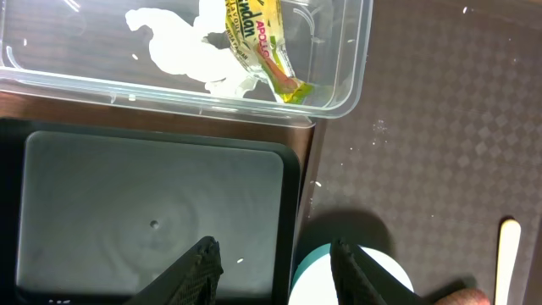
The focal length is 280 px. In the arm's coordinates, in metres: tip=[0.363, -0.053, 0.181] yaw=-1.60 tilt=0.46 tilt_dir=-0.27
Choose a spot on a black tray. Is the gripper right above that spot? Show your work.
Black tray: at (15, 130)
Spot straight below the gripper: (250, 183)
Offset right in the image: about -0.209 m
Offset up in the image: about 0.050 m
Image right, in the arm's axes = (cos(yaw), sin(yaw)) = (cos(-1.60), sin(-1.60)) = (-0.029, -1.000)
Image up, in the arm's axes = (-sin(yaw), cos(yaw)) = (1.000, -0.029)
Move = offset right * image right + offset up * image up = -0.209 * (-0.029, -1.000) + 0.050 * (1.000, -0.029) = (0.056, 0.208) m
New position = tip + move = (0.363, -0.053) + (0.056, 0.208) = (0.419, 0.155) m
Length of the move = sqrt(0.056^2 + 0.208^2) = 0.215 m
Lined up (within 0.02 m)? 0.215 >= 0.02, so no
